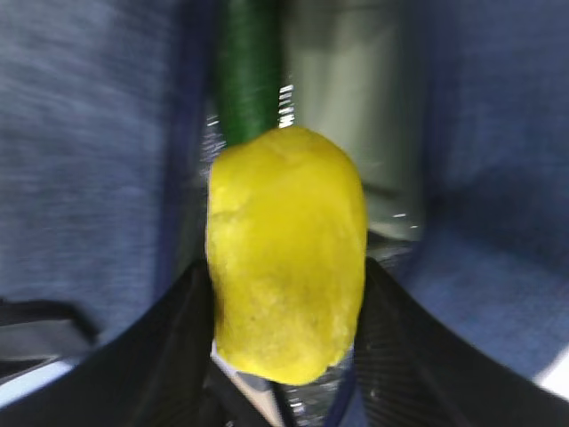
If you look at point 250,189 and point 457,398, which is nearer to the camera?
point 457,398

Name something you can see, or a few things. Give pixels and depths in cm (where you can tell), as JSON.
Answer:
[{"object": "dark green cucumber", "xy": [251, 75]}, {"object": "lunch box", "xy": [356, 98]}, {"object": "lemon", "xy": [286, 253], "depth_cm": 9.5}]

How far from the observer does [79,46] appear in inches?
4.39

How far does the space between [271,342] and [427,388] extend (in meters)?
0.04

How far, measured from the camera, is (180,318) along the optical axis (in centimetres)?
8.6

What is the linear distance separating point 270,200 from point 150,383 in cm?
4.3

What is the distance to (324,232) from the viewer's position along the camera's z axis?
9.7cm

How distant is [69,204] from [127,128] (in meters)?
0.03

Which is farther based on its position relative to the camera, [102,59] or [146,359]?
[102,59]

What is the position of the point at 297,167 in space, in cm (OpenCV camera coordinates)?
(0.2, -0.7, 9.7)

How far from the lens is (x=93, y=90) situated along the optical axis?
118 millimetres

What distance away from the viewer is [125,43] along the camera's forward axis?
0.11 meters

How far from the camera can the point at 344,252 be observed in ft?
0.33

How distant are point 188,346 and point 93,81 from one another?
0.07m

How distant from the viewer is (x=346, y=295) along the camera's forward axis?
0.10 m

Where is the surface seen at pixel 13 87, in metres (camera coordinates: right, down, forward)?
(-0.070, -0.028, 0.114)

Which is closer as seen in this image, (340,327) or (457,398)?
(457,398)

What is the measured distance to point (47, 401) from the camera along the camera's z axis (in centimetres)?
6.1
